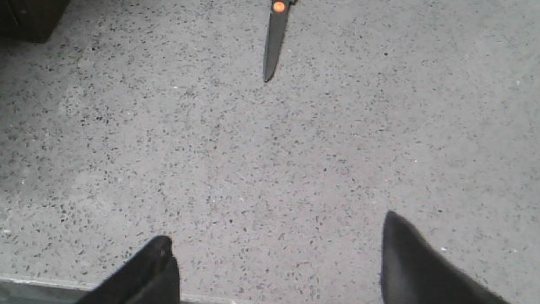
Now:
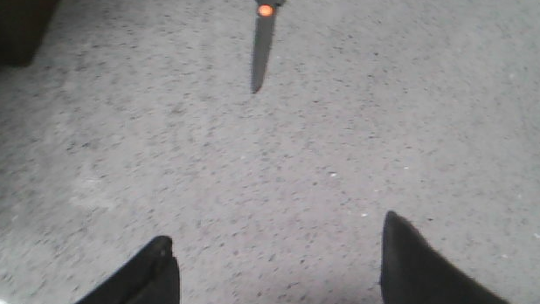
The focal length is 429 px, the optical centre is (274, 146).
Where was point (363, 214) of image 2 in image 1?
[373, 201]
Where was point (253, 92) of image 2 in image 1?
[265, 81]
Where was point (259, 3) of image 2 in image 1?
[273, 0]
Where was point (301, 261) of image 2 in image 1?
[310, 243]
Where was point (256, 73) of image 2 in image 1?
[268, 64]
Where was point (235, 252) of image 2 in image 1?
[244, 229]
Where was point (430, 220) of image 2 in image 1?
[440, 212]
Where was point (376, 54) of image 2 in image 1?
[385, 54]
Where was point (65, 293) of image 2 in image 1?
[67, 259]
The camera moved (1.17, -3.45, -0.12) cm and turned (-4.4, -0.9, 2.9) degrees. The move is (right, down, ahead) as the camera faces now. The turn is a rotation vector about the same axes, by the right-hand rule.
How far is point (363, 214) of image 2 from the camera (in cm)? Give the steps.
Same point in image 1: (373, 201)
Lens distortion: small
Without the rotation = (373, 201) rotated by (4.4, 0.9, -2.9) degrees = (381, 163)
Shift in y = 163 − 214 = -51 px
Pixels from centre = 163 − 146 = 17 px
Depth = (focal length × move down − pixels from centre × move ahead) / shift = (429 × (-3.45) − 17 × (-0.12)) / (-51) = (-1480.05 − (-2.04)) / (-51) = -1478.01 / (-51) = 29.0 cm
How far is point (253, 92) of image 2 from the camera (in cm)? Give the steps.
Same point in image 1: (265, 81)
Lens distortion: small
Without the rotation = (265, 81) rotated by (4.4, 0.9, -2.9) degrees = (267, 47)
Shift in y = 47 − 92 = -45 px
Pixels from centre = 47 − 146 = -99 px
Depth = (focal length × move down − pixels from centre × move ahead) / shift = (429 × (-3.45) − (-99) × (-0.12)) / (-45) = (-1480.05 − 11.88) / (-45) = -1491.93 / (-45) = 33.2 cm
